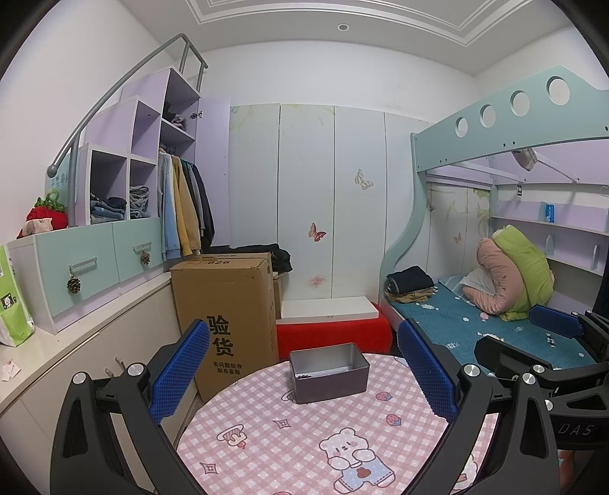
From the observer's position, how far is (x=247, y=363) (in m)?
1.044

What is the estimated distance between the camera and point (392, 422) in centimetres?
31.3

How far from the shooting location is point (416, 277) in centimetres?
153.8

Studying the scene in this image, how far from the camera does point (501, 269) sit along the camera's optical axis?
44.38 inches

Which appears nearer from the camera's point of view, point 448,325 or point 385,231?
point 448,325

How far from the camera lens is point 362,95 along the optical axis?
150.3cm

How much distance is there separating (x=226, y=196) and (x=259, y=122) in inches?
23.85

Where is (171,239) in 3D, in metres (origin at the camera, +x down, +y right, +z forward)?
(-0.080, -0.678, 1.044)

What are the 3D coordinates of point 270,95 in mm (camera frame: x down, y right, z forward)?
(-1209, -267, 1475)

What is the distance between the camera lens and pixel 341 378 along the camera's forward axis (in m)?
0.385

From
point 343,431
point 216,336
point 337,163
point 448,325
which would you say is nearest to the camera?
point 343,431

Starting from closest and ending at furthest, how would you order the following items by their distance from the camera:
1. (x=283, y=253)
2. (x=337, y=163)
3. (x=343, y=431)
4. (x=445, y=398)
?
(x=445, y=398)
(x=343, y=431)
(x=283, y=253)
(x=337, y=163)

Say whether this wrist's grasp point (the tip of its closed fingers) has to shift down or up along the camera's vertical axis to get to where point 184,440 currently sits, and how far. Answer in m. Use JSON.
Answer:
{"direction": "down", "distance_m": 0.274}

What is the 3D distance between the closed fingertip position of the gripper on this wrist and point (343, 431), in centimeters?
32.1

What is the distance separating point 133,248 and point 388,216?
1.635 meters

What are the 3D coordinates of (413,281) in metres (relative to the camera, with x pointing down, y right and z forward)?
(0.185, 0.744, 1.512)

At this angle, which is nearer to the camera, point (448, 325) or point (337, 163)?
point (448, 325)

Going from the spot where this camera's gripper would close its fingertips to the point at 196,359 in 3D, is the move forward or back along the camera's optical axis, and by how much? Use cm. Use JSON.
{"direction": "back", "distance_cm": 3.7}

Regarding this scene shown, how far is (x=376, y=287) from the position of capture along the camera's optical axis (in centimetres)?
178.0

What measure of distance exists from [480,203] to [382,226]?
1051 millimetres

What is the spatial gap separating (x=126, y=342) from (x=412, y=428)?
2.835 ft

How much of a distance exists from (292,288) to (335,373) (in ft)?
4.522

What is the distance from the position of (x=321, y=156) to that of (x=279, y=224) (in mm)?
576

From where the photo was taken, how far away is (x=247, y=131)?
4.980 ft

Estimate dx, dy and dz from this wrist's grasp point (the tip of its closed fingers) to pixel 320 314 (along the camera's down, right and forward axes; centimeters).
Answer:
(34.7, 9.5, 136.0)

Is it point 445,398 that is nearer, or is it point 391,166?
point 445,398

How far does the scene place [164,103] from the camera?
1006 mm
